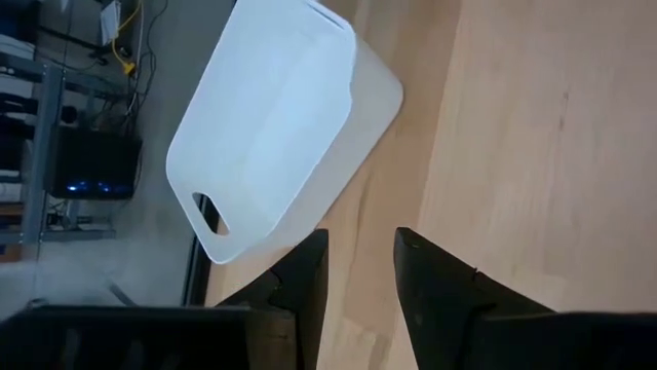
> So how far is point (375, 318) from point (131, 268) in centimeters?
Close to 283.0 cm.
> Along the viewing direction, how far away is point (375, 318) in centimeters?
Approximately 25.6 cm.
> How far does the camera sit from point (380, 24) in centimeters?
Depth: 27.6 cm.
> which is nearer, point (401, 97) or point (95, 90)
I'd say point (401, 97).
> between point (131, 268) and point (310, 75) which is further from camera
That's point (131, 268).
